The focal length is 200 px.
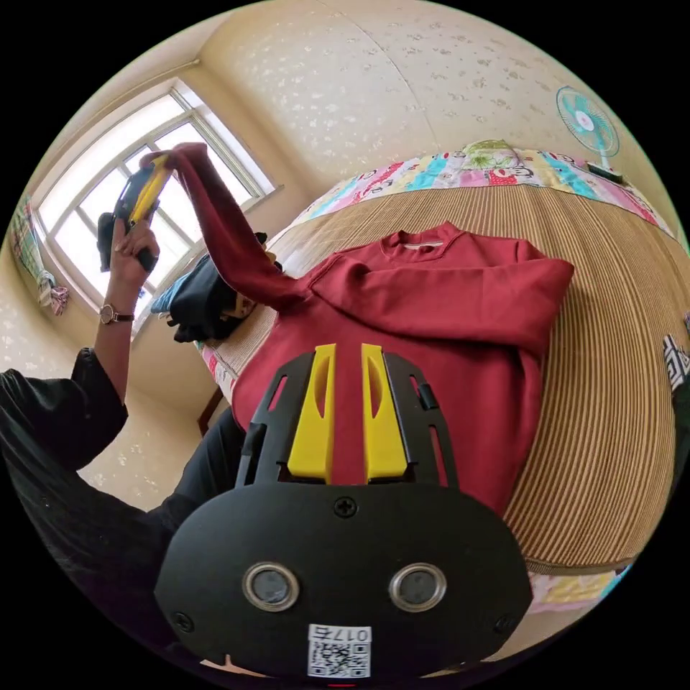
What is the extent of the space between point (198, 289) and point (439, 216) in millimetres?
791

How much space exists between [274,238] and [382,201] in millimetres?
852

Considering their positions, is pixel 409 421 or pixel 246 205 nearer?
pixel 409 421

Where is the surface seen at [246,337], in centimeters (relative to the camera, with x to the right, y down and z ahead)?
(-31.1, -4.8, 57.7)

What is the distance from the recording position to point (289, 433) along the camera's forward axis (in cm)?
7.0

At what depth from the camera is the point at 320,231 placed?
822 mm

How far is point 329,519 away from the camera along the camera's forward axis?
4.1 cm

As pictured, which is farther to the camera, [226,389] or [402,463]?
[226,389]

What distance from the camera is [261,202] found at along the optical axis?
57.76 inches

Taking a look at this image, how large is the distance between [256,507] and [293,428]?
0.109ft

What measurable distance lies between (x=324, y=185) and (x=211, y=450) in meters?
2.148

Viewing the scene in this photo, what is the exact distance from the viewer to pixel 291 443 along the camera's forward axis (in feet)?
0.220

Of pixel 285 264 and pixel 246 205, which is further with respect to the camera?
pixel 246 205

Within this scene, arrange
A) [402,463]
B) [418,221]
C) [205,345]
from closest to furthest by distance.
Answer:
[402,463], [418,221], [205,345]

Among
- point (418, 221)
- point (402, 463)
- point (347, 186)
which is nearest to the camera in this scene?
point (402, 463)

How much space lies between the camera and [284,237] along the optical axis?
108.0cm

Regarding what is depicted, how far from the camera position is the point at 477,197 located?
0.430m

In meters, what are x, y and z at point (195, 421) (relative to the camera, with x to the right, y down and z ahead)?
(-1.572, 0.713, 1.686)

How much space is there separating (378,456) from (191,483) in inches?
23.37

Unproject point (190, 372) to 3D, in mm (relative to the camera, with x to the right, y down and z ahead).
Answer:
(-1498, 188, 1583)

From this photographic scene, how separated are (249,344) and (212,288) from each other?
0.784 ft

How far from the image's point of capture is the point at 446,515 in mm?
40

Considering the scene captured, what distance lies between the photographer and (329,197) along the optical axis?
1227 millimetres
